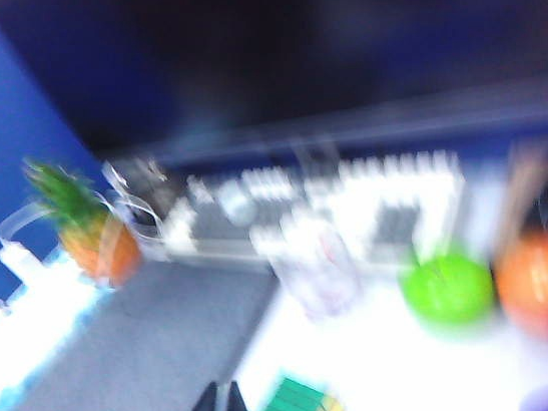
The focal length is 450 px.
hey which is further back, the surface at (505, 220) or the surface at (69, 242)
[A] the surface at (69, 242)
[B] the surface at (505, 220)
A
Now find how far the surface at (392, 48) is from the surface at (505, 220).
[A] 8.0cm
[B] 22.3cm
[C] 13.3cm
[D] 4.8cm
B
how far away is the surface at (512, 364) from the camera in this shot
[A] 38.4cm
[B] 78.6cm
A
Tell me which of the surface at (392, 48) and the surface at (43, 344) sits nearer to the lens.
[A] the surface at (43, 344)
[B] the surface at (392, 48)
B
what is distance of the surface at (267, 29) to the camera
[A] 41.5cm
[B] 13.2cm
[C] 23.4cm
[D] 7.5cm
A
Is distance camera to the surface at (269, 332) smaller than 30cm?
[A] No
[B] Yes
A
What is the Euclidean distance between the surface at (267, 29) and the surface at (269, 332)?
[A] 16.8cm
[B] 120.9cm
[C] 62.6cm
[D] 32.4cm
D
